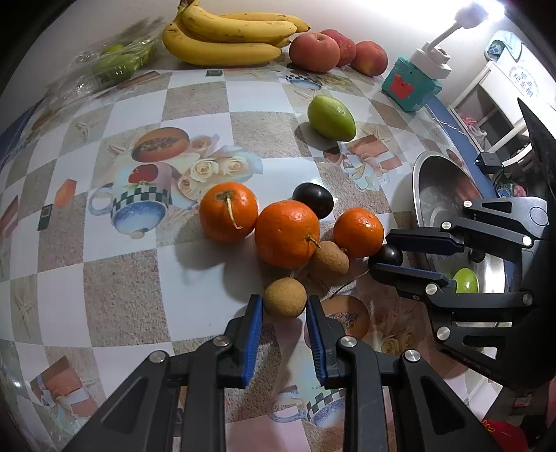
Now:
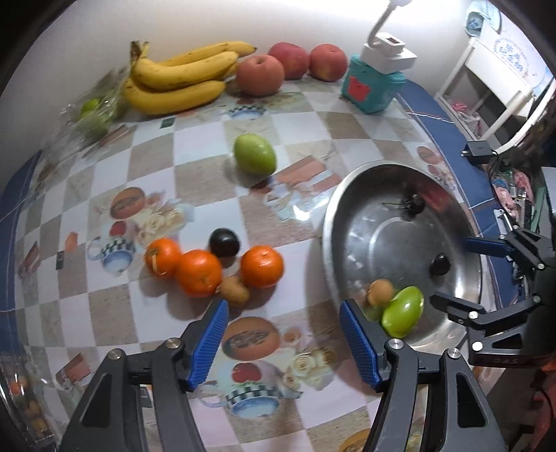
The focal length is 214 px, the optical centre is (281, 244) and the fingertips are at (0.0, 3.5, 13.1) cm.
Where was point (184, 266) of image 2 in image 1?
[279, 219]
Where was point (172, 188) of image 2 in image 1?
[229, 134]
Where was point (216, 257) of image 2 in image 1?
[314, 214]
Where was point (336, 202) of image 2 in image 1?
[417, 179]
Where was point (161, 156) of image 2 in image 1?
[210, 100]
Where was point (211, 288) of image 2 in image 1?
[311, 252]
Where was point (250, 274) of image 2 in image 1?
[355, 238]
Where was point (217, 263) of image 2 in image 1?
[317, 221]
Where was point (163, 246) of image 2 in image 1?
[238, 192]
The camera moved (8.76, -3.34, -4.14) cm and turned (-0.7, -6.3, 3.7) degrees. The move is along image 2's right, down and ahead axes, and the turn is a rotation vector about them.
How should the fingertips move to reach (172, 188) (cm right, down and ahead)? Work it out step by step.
In image 1: (229, 134)
Lens distortion: too large to triangulate
Depth ≈ 21.0 cm
Right of the camera ≈ -12.1 cm
Down from the camera ≈ -6.2 cm
From the fingertips = (right, down, depth) - fingertips = (-12.1, -6.2, 21.0) - (0.0, 3.5, 13.1) = (-12.1, -9.7, 7.9) cm
Between the fingers? no
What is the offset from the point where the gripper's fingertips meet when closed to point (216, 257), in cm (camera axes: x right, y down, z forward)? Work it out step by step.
In image 1: (314, 214)
Lens distortion: small
Corrected for the turn = (314, 214) rotated by (0.7, 6.3, -3.7) degrees = (337, 208)
Parallax in x = 337 - 216 = 121 px
Pixels from centre = 337 - 281 = 56 px
Depth = (focal length · move right - pixels from centre · move ahead) / parallax = (214 · 8.76 - 56 · (-4.14)) / 121 = (1874.64 - (-231.84)) / 121 = 2106.48 / 121 = 17.4 cm
Right of the camera ≈ -5.5 cm
Down from the camera ≈ 1.1 cm
From the fingertips = (right, down, depth) - fingertips = (-5.5, 1.1, 17.4) - (0.0, 3.5, 13.1) = (-5.5, -2.4, 4.3) cm
Between the fingers? no
